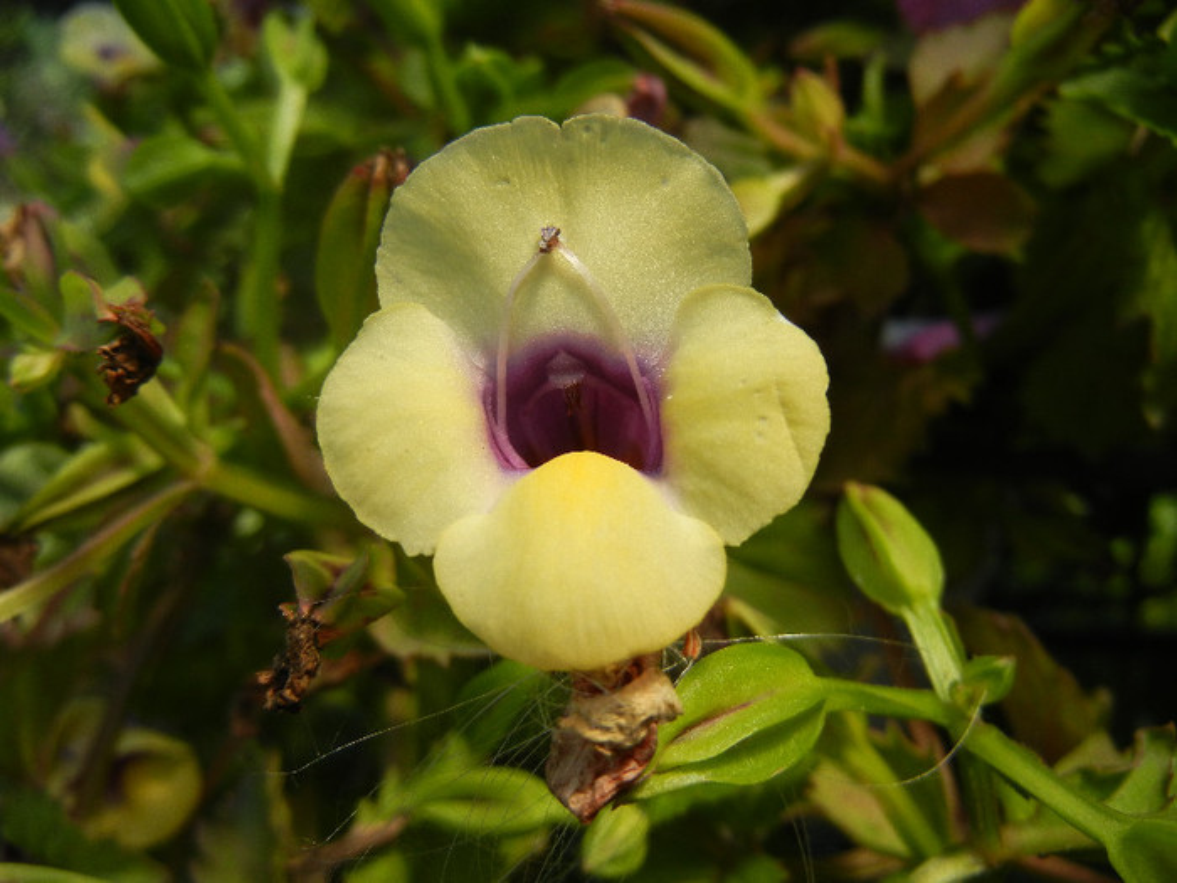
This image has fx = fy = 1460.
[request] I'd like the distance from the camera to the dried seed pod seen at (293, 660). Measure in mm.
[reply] Looks like 75 mm.
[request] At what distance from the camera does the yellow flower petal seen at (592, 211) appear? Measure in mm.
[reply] Roughly 75 mm from the viewpoint.
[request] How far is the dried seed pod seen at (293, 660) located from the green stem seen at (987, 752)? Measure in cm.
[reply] About 3.8 cm, straight-line.
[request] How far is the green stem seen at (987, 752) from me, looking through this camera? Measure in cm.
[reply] 8.1 cm or so.
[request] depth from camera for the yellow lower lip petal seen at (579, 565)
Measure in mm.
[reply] The camera is 67 mm from the yellow lower lip petal seen at (579, 565).
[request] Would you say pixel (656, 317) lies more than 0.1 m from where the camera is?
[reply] No
